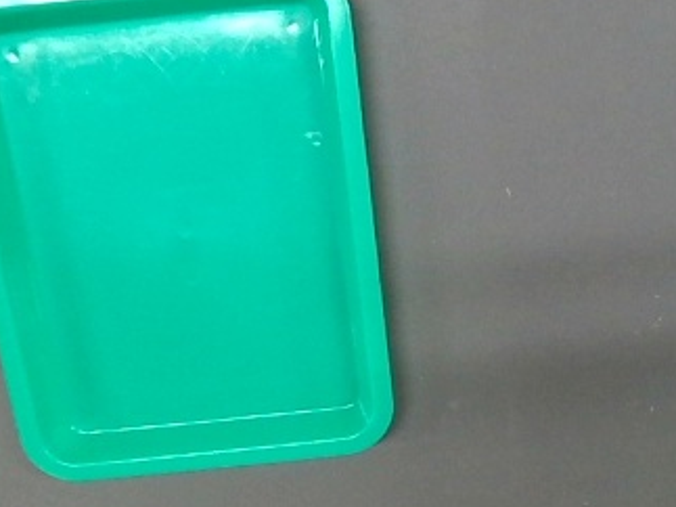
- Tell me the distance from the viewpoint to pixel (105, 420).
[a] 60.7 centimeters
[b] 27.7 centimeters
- [a]
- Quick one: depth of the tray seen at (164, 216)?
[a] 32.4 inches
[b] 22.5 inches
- [b]
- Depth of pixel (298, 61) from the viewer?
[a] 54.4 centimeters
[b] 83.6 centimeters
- [a]
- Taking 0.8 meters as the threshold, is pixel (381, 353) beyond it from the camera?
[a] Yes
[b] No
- [b]
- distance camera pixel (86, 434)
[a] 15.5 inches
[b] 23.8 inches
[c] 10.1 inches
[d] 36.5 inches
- [b]
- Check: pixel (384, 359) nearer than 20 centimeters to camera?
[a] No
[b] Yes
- [a]
